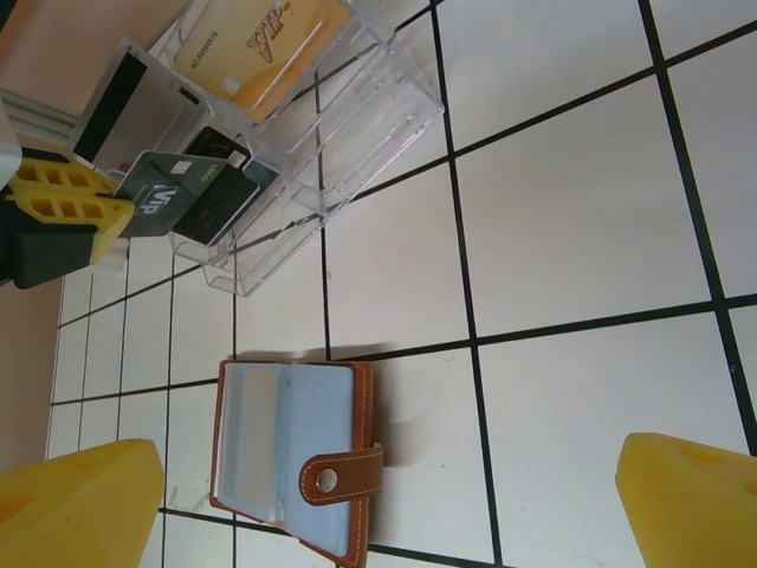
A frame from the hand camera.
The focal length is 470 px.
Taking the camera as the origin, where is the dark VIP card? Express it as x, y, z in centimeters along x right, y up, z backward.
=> -12.9, 5.6, -28.0
